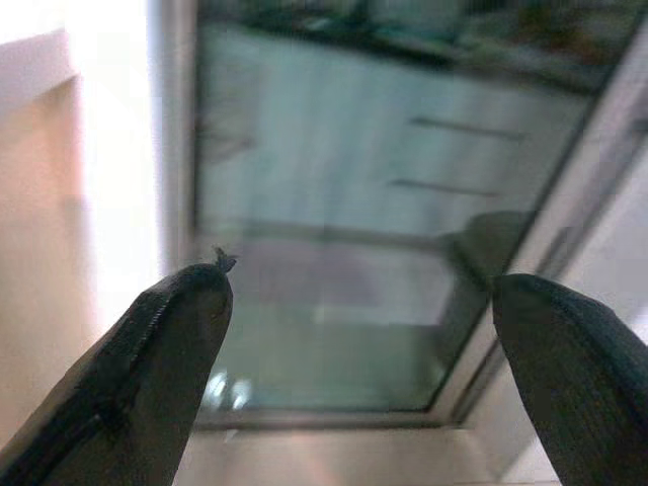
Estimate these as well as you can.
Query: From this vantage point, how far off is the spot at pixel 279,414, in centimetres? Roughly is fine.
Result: 85 cm.
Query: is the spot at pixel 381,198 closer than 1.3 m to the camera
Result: Yes.
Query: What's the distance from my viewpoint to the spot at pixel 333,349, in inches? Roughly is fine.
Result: 36 in.
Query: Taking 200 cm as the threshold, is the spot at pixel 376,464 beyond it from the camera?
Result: No.
